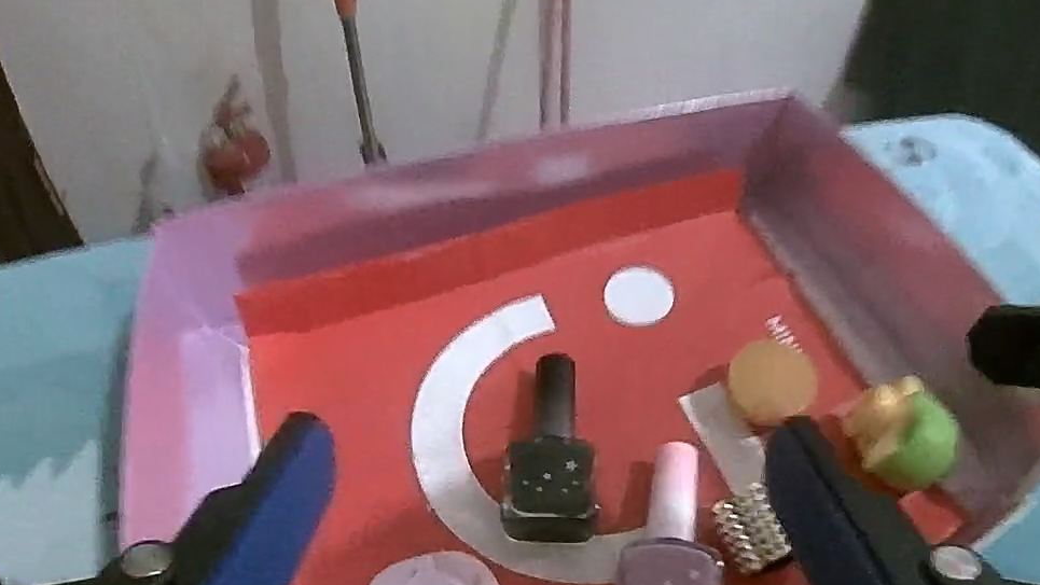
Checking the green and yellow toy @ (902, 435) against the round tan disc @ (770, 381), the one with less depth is the green and yellow toy.
